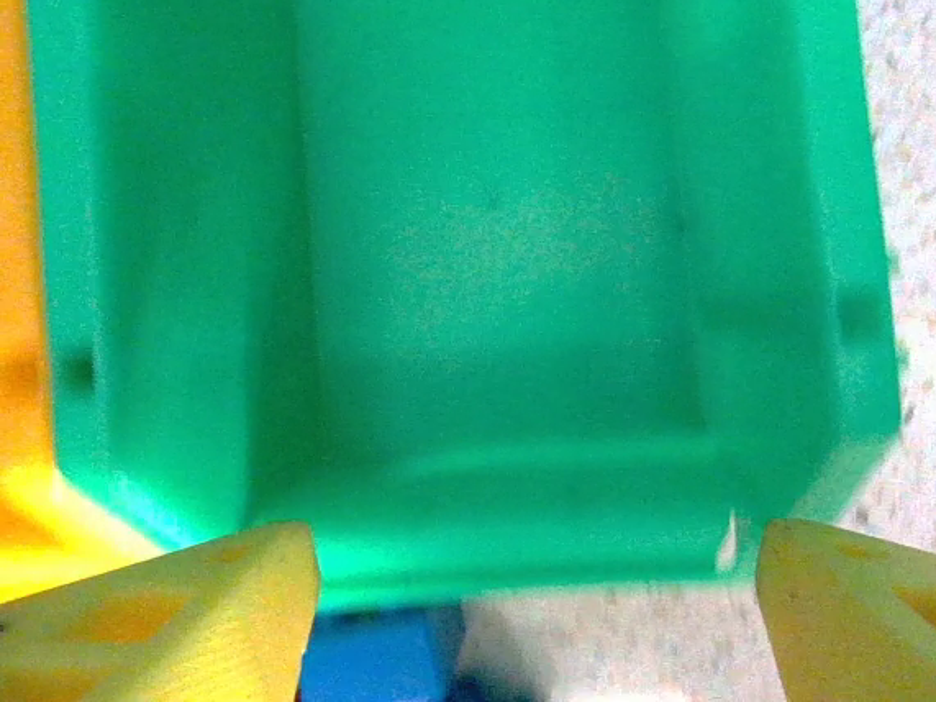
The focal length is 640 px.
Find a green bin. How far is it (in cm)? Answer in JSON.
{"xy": [464, 246], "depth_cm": 16.6}
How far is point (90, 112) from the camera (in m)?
0.092
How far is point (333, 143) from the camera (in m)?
0.166
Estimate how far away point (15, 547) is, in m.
0.130
